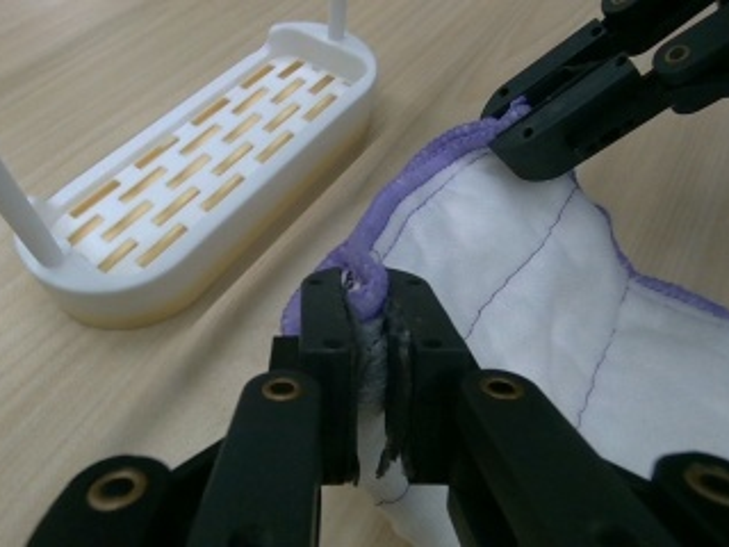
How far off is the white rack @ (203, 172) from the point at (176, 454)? 0.105m
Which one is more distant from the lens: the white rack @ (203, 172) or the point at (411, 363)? The white rack @ (203, 172)
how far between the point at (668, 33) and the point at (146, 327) 0.180m
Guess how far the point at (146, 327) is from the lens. 0.164m
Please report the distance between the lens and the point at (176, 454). 0.143m
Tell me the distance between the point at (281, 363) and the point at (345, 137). 0.147m
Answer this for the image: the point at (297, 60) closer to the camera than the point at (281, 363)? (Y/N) N
